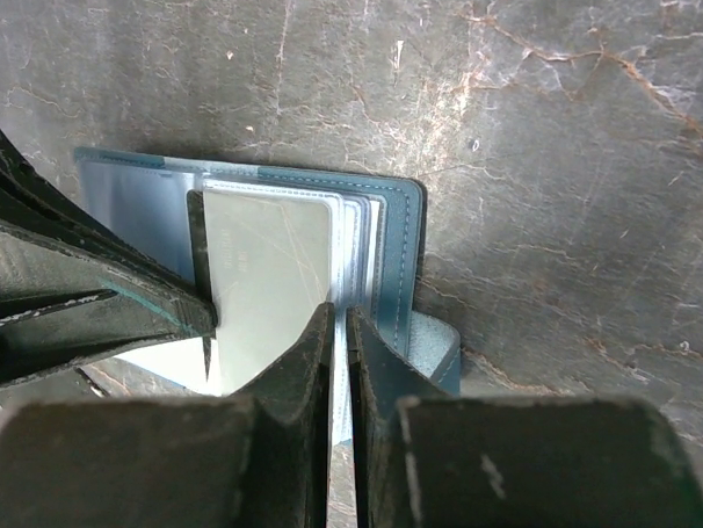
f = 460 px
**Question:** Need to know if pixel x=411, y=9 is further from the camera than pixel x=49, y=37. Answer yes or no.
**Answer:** no

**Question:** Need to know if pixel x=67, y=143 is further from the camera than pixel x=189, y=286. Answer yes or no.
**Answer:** yes

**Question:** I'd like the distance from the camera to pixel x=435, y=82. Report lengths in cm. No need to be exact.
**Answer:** 13

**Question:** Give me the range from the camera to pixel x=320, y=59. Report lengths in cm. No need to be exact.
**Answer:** 14

